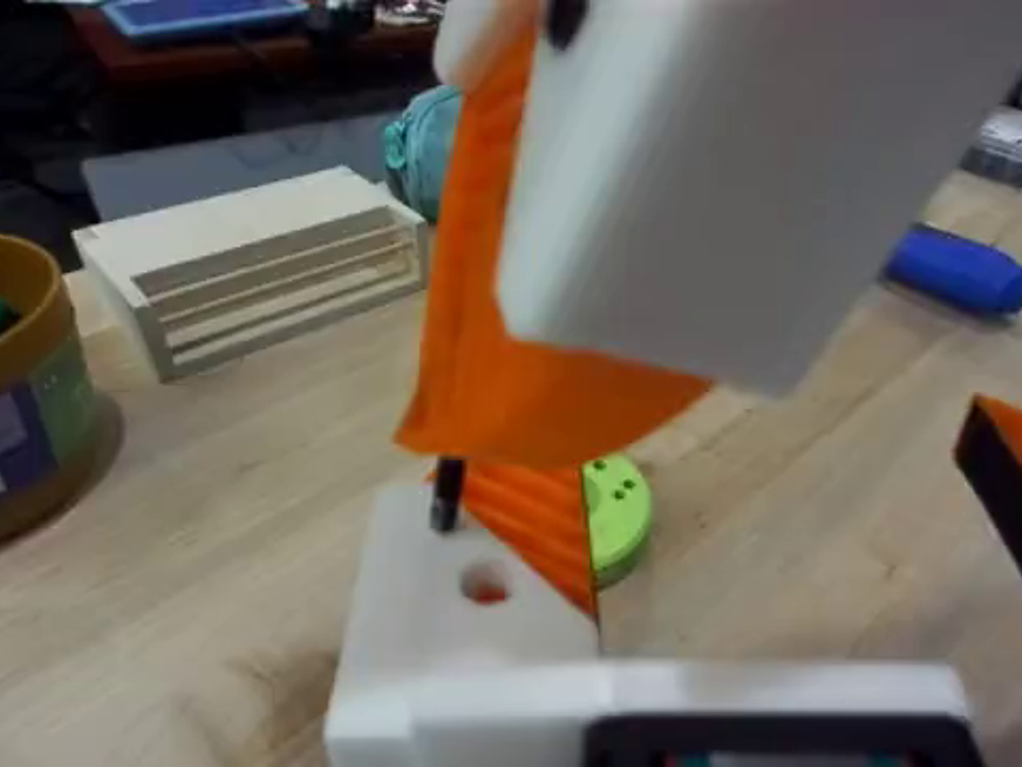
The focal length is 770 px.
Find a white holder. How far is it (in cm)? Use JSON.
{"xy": [426, 638], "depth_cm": 10.6}
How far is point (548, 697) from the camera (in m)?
0.092
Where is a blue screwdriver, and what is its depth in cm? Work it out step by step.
Position in the image: (965, 271)
Opposite edges: (963, 312), (991, 246)
Apparent span = √((991 - 963)² + (312 - 246)²) = 72 px
Real span ≈ 4.9 cm
Distance from the camera = focal length × real span / apparent span = 770 × 4.9 / 72 = 52.4 cm
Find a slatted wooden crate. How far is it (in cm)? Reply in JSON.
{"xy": [256, 260], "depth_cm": 48.4}
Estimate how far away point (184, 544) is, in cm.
35.8
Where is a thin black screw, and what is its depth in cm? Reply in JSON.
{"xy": [443, 495], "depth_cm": 11.6}
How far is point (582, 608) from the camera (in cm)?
11.0
